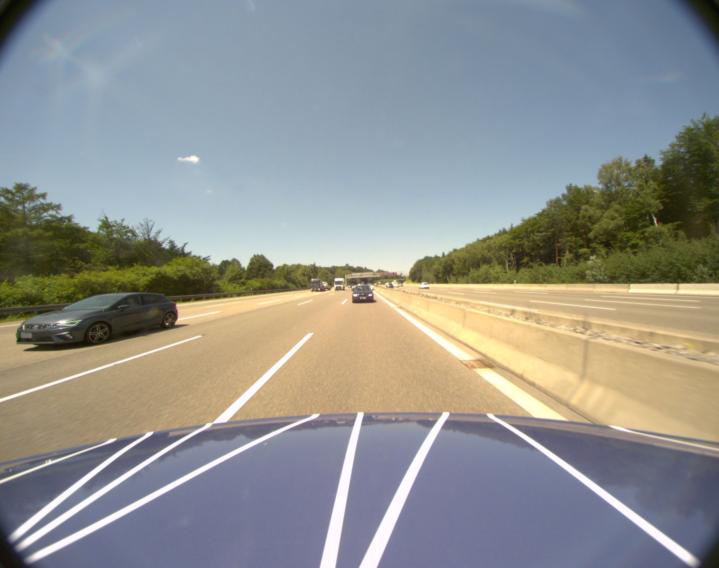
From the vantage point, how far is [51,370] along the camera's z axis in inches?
213

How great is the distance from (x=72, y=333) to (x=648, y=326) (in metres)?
17.4

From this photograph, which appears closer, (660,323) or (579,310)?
(660,323)

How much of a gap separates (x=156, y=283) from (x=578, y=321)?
38.5m

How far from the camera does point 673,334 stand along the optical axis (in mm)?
7135

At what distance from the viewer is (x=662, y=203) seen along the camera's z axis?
4430 centimetres

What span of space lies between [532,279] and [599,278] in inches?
681

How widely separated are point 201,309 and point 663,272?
57.3 meters

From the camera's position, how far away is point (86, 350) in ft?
23.2

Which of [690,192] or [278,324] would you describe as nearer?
[278,324]

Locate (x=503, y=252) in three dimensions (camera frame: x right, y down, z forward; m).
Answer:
(44.13, -10.63, 78.21)

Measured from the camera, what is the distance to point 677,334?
710 centimetres

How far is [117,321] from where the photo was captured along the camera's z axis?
7783 mm

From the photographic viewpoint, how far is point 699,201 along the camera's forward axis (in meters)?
41.7

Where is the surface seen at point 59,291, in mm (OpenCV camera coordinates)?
(-23934, 379, 20052)

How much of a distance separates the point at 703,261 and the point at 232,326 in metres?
53.2

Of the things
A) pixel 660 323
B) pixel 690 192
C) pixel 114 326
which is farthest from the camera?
pixel 690 192

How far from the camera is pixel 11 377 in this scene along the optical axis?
5.03m

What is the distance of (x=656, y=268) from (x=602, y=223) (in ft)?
43.4

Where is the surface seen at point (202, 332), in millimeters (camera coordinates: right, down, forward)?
(-6063, 1728, 9660)

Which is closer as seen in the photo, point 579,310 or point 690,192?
point 579,310

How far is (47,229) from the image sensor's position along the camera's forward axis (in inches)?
1307

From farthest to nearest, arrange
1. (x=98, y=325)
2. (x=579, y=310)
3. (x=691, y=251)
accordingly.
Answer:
(x=691, y=251), (x=579, y=310), (x=98, y=325)
